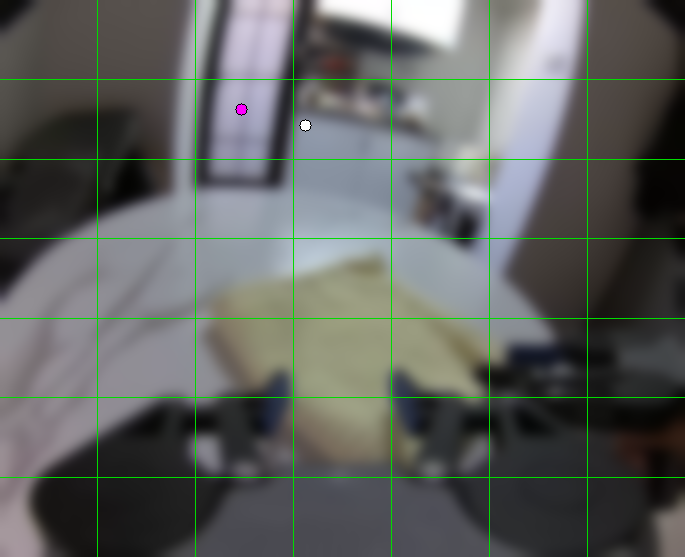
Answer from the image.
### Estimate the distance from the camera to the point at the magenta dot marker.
about 2.03 m

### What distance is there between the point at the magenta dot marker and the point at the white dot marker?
about 0.73 m

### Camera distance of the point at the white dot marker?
about 1.73 m

